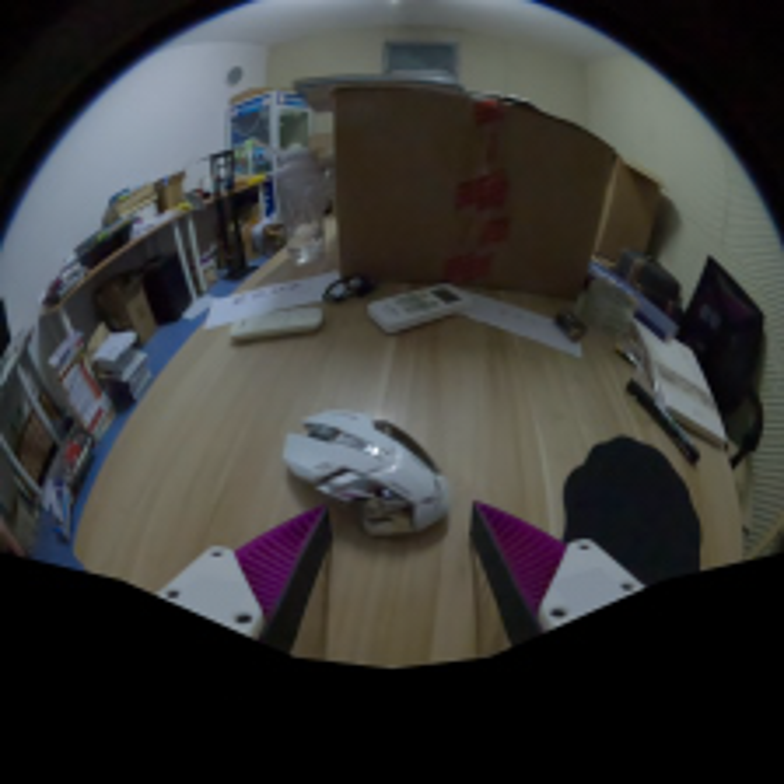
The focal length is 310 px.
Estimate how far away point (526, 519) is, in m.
0.20
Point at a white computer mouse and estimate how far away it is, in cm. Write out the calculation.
Pixel: (348, 456)
Edge pixels: (348, 498), (400, 432)
Apparent size = sqrt((400 - 348)^2 + (498 - 432)^2) = 84 px
True size: about 5.5 cm
Distance = focal length * true size / apparent size = 310 * 5.5 / 84 = 20.3 cm
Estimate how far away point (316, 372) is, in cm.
30.3
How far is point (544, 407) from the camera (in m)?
0.28
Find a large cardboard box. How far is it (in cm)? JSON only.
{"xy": [432, 187], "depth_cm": 33.9}
